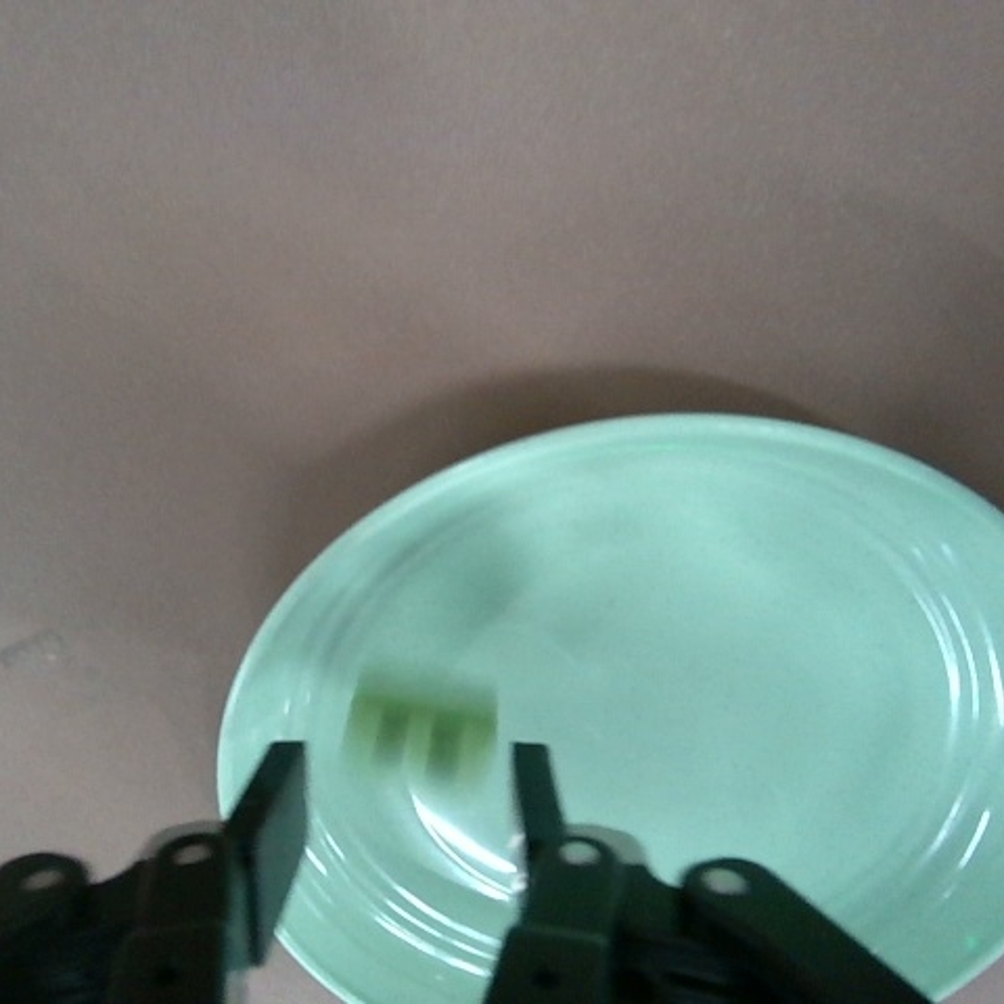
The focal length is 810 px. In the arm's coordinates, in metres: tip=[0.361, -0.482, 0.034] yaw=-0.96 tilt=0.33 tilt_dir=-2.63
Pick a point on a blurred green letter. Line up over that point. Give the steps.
Blurred green letter: at (423, 733)
Where the gripper would land: (417, 713)
Offset right in the picture ≈ 0.000 m
Offset up in the picture ≈ -0.006 m
Picture right, in the arm's axes = (cos(yaw), sin(yaw)) = (cos(-0.96), sin(-0.96)) = (0.574, -0.819)
Picture up, in the arm's axes = (-sin(yaw), cos(yaw)) = (0.819, 0.574)
Move = offset right × picture right + offset up × picture up = 0.000 × (0.574, -0.819) + (-0.006) × (0.819, 0.574) = (-0.005, -0.003) m
Goal = tip + move = (0.361, -0.482) + (-0.005, -0.003) = (0.356, -0.485) m
Length of the move = √((-0.005)² + (-0.003)²) = 0.006 m
Already lined up (within 0.02 m)? 0.006 < 0.02, so yes
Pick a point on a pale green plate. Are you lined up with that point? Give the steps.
Pale green plate: at (722, 628)
Where the gripper would land: (417, 713)
Offset right in the picture ≈ 0.071 m
Offset up in the picture ≈ 0.021 m
Picture right, in the arm's axes = (cos(yaw), sin(yaw)) = (cos(-0.96), sin(-0.96)) = (0.574, -0.819)
Picture up, in the arm's axes = (-sin(yaw), cos(yaw)) = (0.819, 0.574)
Move = offset right × picture right + offset up × picture up = 0.071 × (0.574, -0.819) + 0.021 × (0.819, 0.574) = (0.058, -0.046) m
Goal = tip + move = (0.361, -0.482) + (0.058, -0.046) = (0.419, -0.528) m
Length of the move = √(0.058² + (-0.046)²) = 0.074 m
Lined up (within 0.02 m)? 0.074 ≥ 0.02, so no
